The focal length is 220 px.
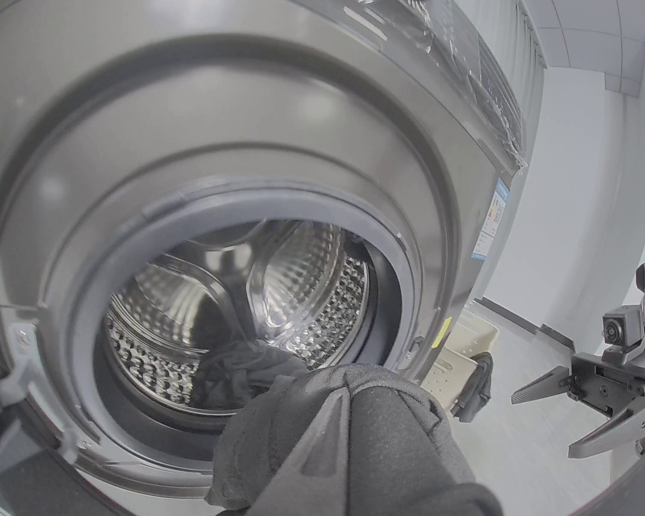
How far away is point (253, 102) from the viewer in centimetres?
10.0

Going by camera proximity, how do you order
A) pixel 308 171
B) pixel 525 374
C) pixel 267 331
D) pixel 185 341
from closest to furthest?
1. pixel 308 171
2. pixel 185 341
3. pixel 267 331
4. pixel 525 374

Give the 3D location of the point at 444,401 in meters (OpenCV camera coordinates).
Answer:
(0.338, 0.406, 0.496)

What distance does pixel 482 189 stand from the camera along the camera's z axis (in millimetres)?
207

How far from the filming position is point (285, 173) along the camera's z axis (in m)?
0.122

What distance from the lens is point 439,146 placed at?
0.502 feet

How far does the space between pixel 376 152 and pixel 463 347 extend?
36.32 inches

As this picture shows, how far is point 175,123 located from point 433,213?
0.658 ft

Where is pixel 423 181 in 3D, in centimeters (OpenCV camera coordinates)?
(8.2, -6.5, 16.9)

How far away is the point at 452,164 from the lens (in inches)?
6.63

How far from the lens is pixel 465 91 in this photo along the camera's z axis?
138mm

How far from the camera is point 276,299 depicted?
493 mm

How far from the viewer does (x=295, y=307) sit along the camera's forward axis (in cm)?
52.5

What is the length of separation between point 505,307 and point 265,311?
2.429 m

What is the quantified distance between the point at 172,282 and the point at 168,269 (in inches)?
1.11

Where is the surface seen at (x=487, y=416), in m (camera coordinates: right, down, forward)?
(0.668, 0.654, 0.627)

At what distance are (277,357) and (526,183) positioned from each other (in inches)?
102.41

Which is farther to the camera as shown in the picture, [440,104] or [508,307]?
[508,307]

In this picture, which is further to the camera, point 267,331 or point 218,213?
point 267,331

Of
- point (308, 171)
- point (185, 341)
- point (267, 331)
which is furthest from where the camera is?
point (267, 331)

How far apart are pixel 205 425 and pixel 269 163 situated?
1.018 ft

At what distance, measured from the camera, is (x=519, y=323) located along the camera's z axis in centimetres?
166.9

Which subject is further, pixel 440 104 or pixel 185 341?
pixel 185 341
